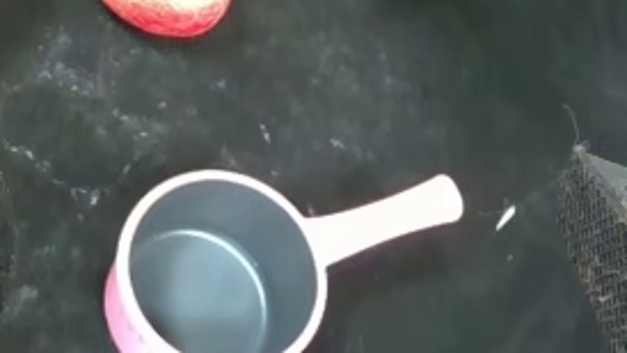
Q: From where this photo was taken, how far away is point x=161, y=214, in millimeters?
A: 317 mm.
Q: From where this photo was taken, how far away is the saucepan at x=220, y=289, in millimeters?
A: 346 mm.
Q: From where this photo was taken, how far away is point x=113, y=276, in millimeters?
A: 293 mm.
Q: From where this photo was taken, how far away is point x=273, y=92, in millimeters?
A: 410 mm.
